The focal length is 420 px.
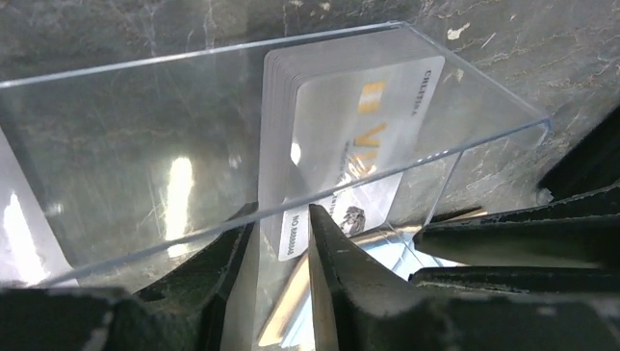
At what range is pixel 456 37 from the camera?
0.168 meters

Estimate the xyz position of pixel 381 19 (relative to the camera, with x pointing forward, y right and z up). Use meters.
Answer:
(0.143, 0.025, 0.054)

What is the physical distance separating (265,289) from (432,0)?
0.558 feet

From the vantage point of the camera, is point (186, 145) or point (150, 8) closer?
point (150, 8)

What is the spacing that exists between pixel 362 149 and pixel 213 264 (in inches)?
2.91

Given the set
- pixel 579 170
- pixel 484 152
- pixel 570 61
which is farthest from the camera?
pixel 579 170

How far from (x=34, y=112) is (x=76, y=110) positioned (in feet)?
0.034

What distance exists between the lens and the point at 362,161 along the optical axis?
150 millimetres

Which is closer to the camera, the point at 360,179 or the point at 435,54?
the point at 435,54

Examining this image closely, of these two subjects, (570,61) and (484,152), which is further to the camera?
(484,152)

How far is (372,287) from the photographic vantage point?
0.258ft

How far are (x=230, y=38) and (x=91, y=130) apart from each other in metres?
0.048

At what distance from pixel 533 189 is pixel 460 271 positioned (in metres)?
0.237

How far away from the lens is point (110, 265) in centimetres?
15.4

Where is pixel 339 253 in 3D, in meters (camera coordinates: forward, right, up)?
(0.099, 0.007, -0.018)

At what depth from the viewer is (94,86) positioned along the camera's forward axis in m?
0.110

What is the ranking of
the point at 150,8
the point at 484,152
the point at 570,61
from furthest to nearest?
1. the point at 484,152
2. the point at 570,61
3. the point at 150,8

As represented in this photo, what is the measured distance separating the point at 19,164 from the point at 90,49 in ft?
0.133

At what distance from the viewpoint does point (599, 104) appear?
0.927 feet

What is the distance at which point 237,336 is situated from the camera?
79mm

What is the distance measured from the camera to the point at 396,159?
15.9 cm

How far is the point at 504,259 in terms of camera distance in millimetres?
147

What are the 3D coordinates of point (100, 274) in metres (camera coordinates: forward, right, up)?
(0.162, -0.083, -0.039)
